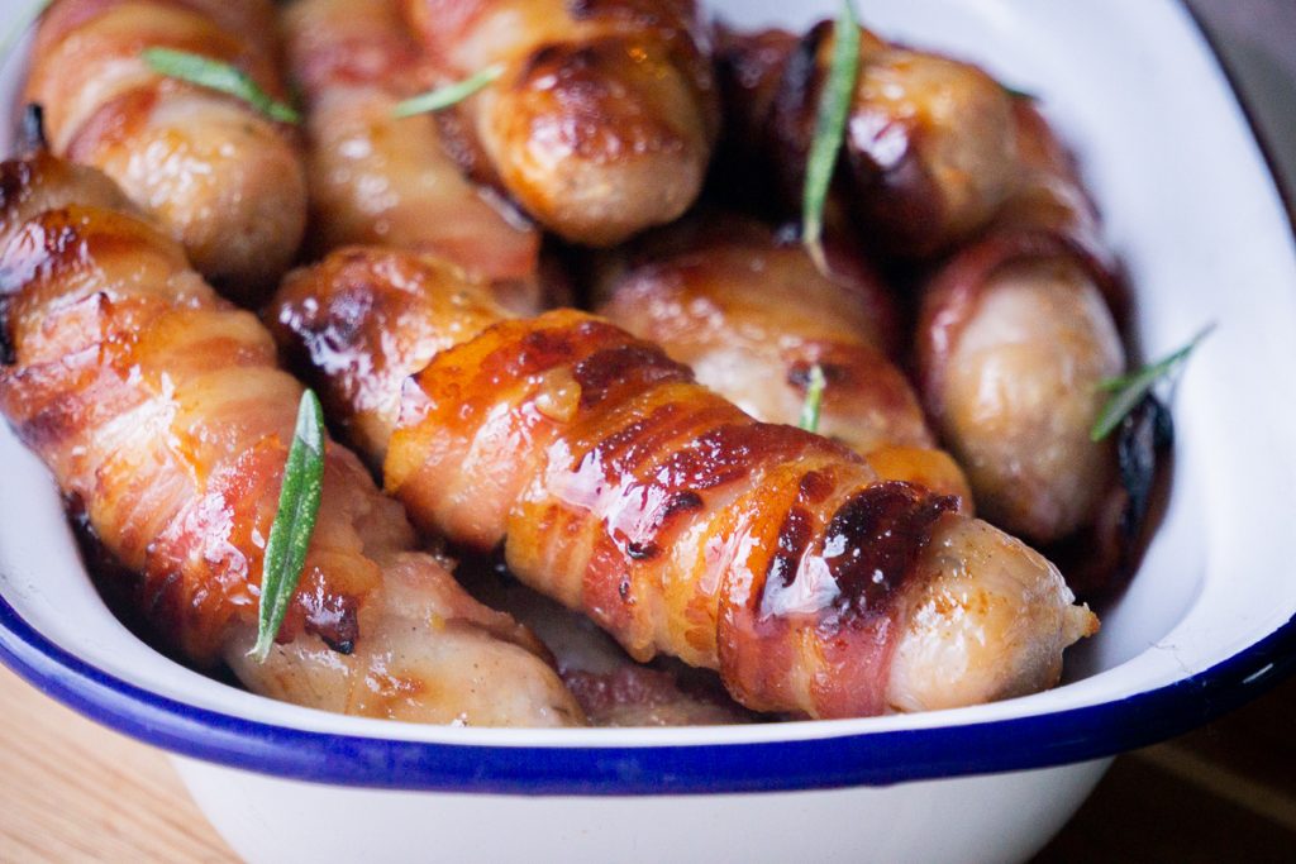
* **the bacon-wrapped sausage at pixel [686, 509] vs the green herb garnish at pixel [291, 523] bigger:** bacon-wrapped sausage
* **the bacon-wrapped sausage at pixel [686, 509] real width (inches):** 0.9
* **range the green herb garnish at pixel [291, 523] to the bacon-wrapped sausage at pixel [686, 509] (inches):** 1.4
